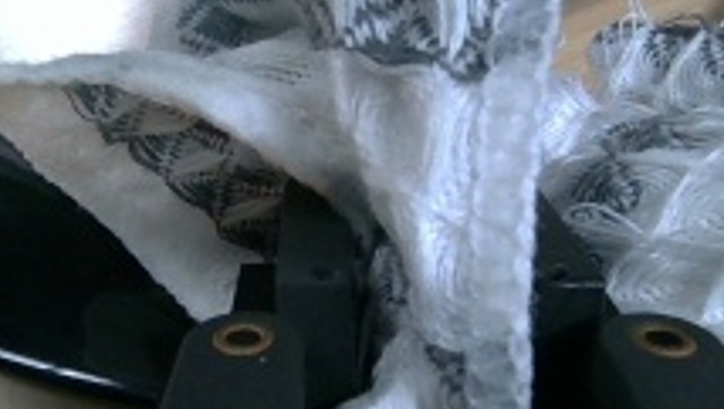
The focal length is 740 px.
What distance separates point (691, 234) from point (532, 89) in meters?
0.043

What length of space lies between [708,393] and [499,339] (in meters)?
0.020

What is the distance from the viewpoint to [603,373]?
0.240 feet

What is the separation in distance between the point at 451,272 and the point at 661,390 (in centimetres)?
2.3

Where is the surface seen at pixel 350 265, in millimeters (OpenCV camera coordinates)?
(-1, 7, 86)

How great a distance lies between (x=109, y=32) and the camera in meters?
0.173

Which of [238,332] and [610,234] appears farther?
[610,234]

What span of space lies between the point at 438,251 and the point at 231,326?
0.076 feet

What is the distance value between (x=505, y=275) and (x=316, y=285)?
0.021 metres

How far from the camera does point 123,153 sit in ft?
0.359

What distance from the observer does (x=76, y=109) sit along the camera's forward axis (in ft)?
0.349

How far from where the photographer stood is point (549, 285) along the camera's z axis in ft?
0.260

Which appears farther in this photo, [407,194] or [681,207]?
[681,207]

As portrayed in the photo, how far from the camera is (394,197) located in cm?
8.1

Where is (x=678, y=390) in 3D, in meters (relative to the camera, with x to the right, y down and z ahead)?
(0.029, 0.017, 0.067)

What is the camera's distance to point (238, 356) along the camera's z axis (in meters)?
0.072

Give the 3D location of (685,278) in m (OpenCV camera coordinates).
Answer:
(0.044, 0.010, 0.102)

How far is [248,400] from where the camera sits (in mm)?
66

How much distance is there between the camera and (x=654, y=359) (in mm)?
72

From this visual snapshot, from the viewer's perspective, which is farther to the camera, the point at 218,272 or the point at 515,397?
the point at 218,272
